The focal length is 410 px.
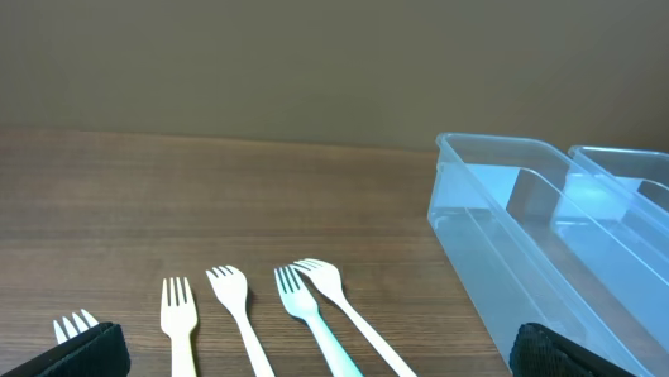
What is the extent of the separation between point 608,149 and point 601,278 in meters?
0.145

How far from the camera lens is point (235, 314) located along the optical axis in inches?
12.36

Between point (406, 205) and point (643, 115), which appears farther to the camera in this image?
point (643, 115)

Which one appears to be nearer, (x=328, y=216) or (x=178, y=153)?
(x=328, y=216)

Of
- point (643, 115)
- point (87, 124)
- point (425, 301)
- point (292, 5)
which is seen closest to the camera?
point (425, 301)

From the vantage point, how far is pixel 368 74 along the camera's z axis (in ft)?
1.938

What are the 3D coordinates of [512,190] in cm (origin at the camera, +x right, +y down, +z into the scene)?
(20.7, 0.2, 48.3)

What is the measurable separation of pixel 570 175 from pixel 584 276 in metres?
0.105

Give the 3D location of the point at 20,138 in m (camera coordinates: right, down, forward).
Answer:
(-0.421, -0.067, 0.535)

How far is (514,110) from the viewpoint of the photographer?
643 mm

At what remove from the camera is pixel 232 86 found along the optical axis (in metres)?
0.580

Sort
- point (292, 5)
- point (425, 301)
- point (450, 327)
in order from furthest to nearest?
point (292, 5), point (425, 301), point (450, 327)

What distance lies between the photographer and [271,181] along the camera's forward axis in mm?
512

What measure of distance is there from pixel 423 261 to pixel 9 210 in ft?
1.363

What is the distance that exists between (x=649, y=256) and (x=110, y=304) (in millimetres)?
457

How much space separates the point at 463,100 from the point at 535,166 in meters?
0.197

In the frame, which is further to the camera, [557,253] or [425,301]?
[557,253]

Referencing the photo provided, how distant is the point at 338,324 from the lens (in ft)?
1.058

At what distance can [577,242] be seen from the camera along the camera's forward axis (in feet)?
1.465

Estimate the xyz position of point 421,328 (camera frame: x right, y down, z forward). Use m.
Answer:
(0.070, 0.113, 0.330)

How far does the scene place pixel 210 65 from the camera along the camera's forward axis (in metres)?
0.562

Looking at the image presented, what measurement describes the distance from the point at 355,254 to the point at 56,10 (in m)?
0.483

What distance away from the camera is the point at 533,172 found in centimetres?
46.7
